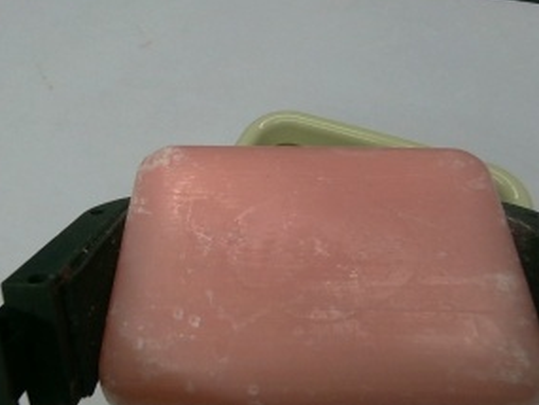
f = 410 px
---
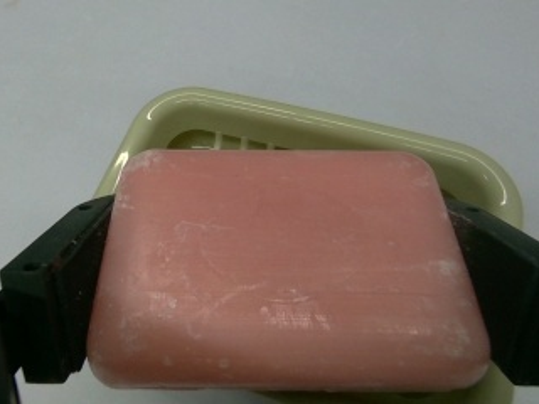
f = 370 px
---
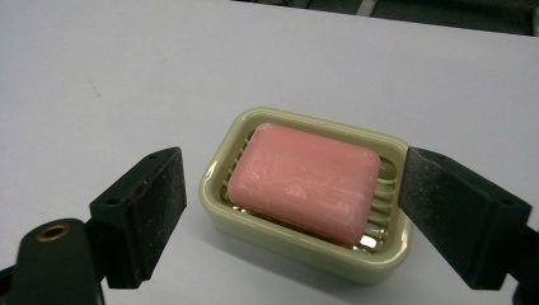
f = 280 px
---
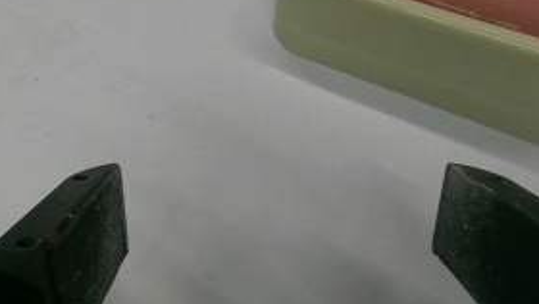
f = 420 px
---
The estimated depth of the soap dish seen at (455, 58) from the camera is 0.136 meters.
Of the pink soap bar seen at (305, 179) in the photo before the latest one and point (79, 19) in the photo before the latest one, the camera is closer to the pink soap bar seen at (305, 179) in the photo before the latest one.
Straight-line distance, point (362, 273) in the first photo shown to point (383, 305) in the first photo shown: 0.006 meters.
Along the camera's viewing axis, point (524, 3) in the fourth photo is 0.125 meters out.
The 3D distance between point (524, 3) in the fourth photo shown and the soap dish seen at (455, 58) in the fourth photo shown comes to 0.022 meters.
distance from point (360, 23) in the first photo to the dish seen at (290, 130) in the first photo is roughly 0.133 meters
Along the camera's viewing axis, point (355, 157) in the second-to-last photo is 0.151 meters out.
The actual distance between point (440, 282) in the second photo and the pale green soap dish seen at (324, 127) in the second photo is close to 0.064 meters.
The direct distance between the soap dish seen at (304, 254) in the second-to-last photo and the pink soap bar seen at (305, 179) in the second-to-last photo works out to 0.042 meters.
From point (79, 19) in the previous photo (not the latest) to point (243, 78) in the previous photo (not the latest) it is 0.257 meters.
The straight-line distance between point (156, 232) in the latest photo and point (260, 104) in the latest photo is 0.059 meters.
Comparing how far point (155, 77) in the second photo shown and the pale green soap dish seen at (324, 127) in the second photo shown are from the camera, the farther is point (155, 77) in the second photo shown.
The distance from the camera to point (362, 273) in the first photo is 0.070 meters.
